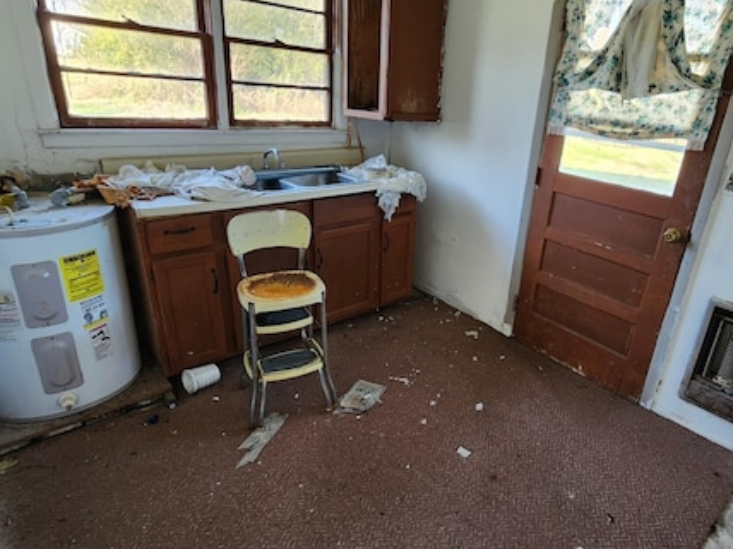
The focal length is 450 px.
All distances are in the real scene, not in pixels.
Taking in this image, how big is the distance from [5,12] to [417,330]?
252 centimetres

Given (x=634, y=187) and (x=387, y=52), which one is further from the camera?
(x=387, y=52)

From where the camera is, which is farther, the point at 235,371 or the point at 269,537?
the point at 235,371

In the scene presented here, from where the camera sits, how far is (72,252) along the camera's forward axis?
2.00 m

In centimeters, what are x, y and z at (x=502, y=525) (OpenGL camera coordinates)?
(52, -94, -164)

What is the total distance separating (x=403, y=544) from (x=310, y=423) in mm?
737

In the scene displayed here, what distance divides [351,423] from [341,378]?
35 centimetres

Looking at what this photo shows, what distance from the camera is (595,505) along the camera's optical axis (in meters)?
1.69

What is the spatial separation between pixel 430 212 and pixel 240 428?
1.92 m

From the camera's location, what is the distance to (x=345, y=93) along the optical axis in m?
3.09

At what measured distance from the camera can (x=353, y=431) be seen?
2.11 meters

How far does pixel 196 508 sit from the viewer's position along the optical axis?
5.83ft

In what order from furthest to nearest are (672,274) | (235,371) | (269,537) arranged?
(235,371), (672,274), (269,537)

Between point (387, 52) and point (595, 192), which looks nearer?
point (595, 192)

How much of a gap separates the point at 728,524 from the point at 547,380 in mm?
1006

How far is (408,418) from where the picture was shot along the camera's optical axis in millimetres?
2184

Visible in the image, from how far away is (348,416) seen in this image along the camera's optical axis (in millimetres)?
2206

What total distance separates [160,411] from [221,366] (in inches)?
15.3

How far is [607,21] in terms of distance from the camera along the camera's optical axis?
1995mm

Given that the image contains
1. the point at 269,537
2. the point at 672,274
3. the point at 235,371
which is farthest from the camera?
the point at 235,371

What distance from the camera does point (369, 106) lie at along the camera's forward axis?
3.19 metres

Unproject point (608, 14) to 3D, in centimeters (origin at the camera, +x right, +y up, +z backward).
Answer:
(115, 123, -198)

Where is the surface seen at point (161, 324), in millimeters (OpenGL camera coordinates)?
(-947, -236, -2325)
